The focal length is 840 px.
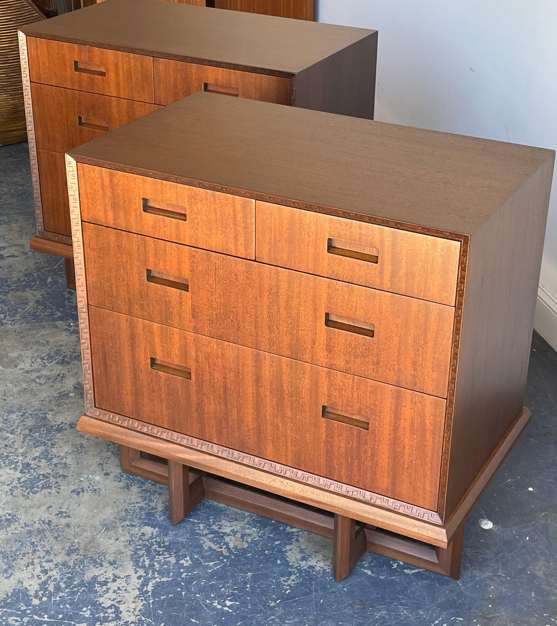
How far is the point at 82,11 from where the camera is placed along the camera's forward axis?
8.99ft

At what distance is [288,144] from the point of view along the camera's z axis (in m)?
1.77

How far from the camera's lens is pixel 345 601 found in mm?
1736

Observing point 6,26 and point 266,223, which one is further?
point 6,26

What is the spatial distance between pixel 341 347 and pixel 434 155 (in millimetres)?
457

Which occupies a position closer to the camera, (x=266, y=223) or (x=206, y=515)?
(x=266, y=223)

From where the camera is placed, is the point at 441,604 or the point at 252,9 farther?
the point at 252,9

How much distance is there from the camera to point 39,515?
1964mm

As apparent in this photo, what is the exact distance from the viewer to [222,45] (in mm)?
2422

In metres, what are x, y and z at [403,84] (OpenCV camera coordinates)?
(0.55, -1.00, 3.68)

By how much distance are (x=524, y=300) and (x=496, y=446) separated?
341 millimetres

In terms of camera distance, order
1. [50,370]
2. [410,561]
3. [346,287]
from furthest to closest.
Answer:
[50,370] > [410,561] > [346,287]

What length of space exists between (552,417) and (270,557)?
36.7 inches

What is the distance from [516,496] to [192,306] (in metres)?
0.93

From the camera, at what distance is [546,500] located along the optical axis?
201 cm

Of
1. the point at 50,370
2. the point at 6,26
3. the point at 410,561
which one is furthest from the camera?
the point at 6,26

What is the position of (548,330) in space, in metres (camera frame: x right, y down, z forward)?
(0.85, 0.06, 2.63)

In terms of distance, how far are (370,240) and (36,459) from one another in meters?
1.15

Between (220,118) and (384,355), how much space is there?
2.35 feet

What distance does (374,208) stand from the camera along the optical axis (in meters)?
1.47

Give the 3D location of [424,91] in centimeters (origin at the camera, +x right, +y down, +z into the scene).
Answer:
(60, -91, 344)

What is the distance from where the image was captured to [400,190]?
155 centimetres

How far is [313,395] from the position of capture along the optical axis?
1.65 metres
